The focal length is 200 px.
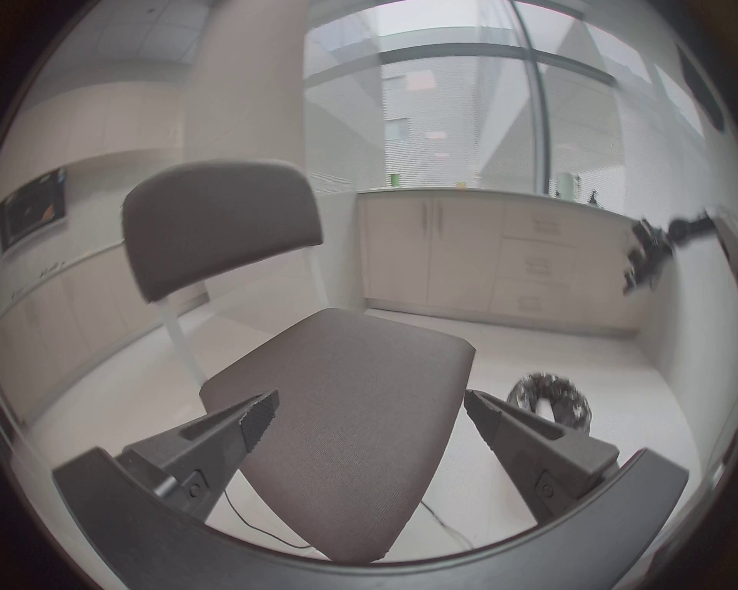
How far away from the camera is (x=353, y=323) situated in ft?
1.428

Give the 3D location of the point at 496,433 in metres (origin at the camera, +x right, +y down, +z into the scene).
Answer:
(0.053, 0.057, 0.063)

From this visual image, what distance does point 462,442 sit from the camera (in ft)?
1.748

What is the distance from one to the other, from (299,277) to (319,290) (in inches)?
16.62

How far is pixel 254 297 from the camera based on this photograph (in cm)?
109.7

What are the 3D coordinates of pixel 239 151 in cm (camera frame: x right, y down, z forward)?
(-61.1, -68.3, 70.8)

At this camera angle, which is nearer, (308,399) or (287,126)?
(308,399)

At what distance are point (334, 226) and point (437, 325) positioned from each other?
2.741 ft

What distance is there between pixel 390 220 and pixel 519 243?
2.332 ft

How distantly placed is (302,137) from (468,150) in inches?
48.52

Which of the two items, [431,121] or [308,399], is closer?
[308,399]

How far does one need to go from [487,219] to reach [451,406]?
973mm

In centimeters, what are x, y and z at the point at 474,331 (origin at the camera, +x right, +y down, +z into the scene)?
(63.6, 21.6, 110.7)

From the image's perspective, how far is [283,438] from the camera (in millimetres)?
195

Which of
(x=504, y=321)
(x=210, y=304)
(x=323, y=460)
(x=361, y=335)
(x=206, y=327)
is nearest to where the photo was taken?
(x=323, y=460)

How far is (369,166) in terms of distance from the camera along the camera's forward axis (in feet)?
3.691

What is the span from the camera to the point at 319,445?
0.621ft

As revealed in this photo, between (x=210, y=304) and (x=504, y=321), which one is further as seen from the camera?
(x=210, y=304)

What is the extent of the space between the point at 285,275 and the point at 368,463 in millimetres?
891

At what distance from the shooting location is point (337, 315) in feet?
1.575

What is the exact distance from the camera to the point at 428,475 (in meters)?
0.157

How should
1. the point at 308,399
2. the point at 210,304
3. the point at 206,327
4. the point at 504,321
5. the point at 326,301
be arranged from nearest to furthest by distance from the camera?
1. the point at 308,399
2. the point at 326,301
3. the point at 504,321
4. the point at 206,327
5. the point at 210,304

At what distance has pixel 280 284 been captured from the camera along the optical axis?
95.4 centimetres
